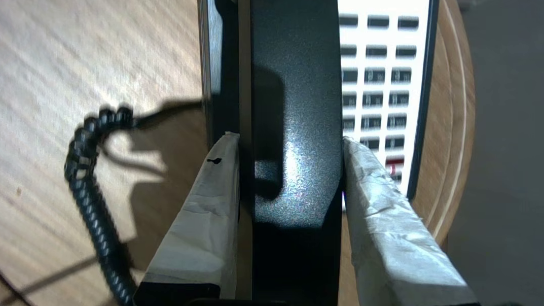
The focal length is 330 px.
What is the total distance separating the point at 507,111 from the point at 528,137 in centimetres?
7.4

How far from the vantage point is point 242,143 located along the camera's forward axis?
0.102m

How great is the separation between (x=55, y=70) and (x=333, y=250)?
217 millimetres

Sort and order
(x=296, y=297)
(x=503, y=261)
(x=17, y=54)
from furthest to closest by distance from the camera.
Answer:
(x=503, y=261) > (x=17, y=54) > (x=296, y=297)

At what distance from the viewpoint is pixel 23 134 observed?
213 millimetres

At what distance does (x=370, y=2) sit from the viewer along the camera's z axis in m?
0.226

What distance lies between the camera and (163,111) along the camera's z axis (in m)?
0.240

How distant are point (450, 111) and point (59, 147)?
310mm

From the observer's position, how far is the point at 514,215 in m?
0.781

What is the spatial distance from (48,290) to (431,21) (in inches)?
12.63

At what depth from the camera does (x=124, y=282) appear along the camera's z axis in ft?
0.721

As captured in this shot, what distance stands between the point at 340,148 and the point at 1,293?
245 millimetres

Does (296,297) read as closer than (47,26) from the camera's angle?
Yes

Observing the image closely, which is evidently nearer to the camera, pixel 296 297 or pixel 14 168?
pixel 296 297

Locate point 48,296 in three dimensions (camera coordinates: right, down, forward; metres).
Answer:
(-0.154, 0.099, 0.222)

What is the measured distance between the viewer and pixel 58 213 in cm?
22.2

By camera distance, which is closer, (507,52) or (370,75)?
(370,75)

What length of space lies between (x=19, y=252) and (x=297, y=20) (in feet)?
0.772

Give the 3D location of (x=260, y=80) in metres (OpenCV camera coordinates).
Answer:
(-0.003, -0.021, 0.099)

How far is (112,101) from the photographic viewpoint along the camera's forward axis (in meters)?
0.229

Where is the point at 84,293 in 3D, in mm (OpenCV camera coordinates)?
(-134, 101, 231)

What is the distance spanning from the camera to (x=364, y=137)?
243mm

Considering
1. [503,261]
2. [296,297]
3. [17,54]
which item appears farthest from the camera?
[503,261]
